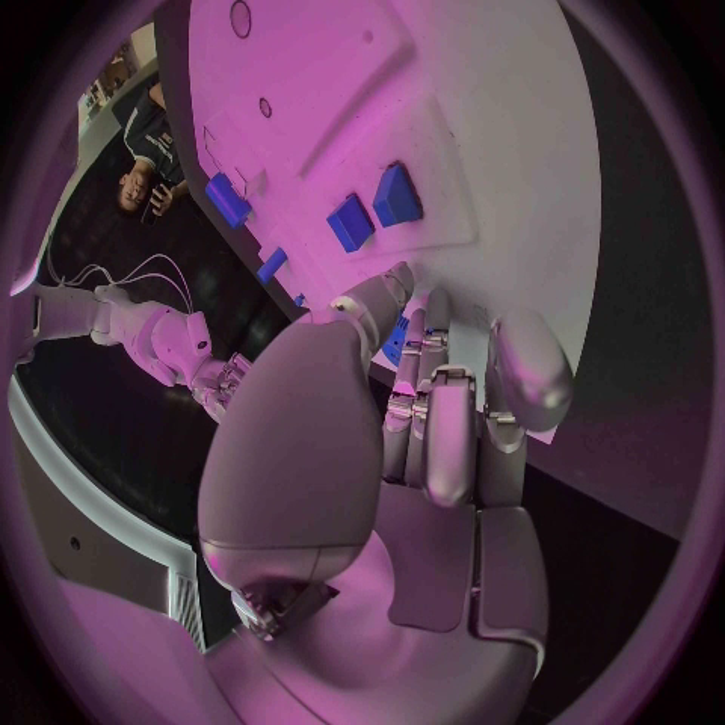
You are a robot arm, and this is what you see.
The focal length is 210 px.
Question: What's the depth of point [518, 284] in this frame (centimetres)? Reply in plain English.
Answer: It's 8.0 centimeters away.

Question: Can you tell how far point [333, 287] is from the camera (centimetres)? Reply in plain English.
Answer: Approximately 22.9 centimeters.

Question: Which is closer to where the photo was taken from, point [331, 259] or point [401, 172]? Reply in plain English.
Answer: Point [401, 172] sits closer.

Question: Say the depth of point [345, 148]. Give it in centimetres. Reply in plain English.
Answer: 8.8 centimeters.

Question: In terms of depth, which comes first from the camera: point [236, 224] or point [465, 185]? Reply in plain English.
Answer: Point [465, 185], by the look of it.

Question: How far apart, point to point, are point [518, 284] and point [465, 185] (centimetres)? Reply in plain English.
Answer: Around 4.6 centimeters.

